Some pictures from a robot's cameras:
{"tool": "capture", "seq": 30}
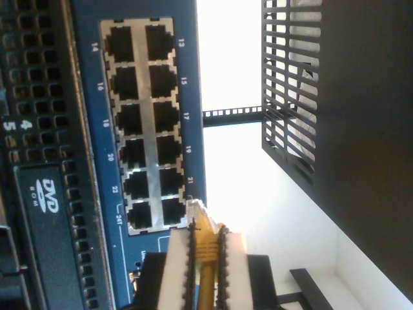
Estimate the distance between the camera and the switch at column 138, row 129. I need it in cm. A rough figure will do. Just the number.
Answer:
15
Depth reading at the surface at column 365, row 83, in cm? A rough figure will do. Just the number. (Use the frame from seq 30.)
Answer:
31
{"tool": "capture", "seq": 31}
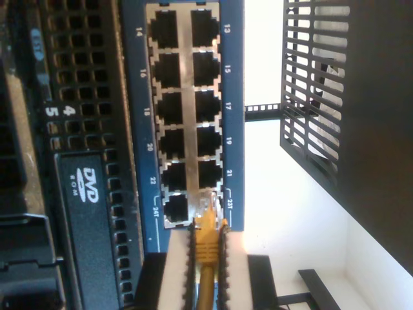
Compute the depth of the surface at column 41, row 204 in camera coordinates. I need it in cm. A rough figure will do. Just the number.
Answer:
14
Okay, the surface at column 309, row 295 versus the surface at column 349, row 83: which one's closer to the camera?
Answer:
surface at column 349, row 83
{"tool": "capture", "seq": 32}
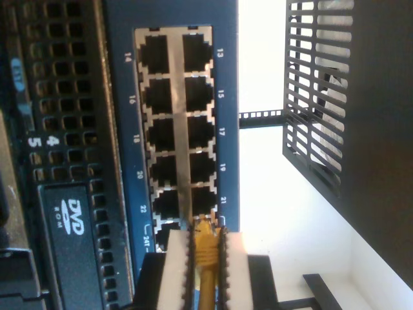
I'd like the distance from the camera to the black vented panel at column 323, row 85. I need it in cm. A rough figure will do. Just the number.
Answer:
44
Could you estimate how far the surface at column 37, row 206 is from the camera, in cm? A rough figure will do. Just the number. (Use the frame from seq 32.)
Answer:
13
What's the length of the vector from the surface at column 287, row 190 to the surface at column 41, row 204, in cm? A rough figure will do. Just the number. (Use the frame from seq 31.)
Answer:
310
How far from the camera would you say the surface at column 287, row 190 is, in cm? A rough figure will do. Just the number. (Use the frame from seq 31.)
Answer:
315
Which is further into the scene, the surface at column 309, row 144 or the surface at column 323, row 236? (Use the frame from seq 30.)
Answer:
surface at column 323, row 236
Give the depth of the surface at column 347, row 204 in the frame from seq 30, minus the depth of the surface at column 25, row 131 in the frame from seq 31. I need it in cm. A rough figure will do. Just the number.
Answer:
23
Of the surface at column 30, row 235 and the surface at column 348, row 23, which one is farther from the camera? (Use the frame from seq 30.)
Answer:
surface at column 348, row 23
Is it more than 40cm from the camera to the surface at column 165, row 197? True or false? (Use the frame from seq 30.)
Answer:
False.
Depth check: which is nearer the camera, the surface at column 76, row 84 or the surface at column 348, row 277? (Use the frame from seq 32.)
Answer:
surface at column 76, row 84
